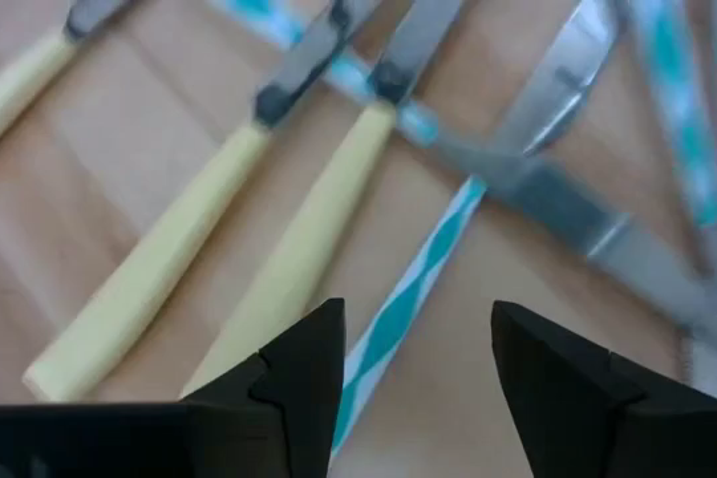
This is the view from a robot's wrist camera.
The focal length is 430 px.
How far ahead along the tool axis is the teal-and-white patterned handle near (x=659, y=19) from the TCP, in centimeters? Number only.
5

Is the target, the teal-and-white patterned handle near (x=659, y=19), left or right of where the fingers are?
right

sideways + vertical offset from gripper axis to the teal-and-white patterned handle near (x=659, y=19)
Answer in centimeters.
right: 8, up: 8

